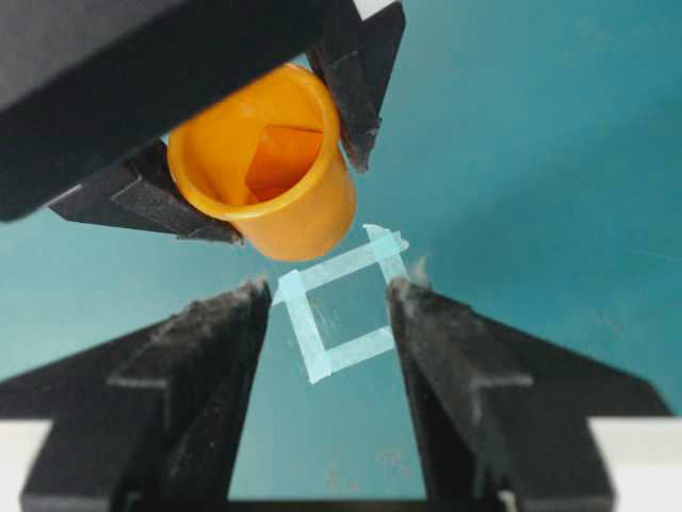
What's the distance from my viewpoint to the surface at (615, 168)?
341 mm
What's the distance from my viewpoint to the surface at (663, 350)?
308 mm
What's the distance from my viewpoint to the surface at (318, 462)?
329 mm
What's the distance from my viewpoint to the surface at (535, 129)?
358 mm
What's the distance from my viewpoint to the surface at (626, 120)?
348 mm
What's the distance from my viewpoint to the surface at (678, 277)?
317 mm
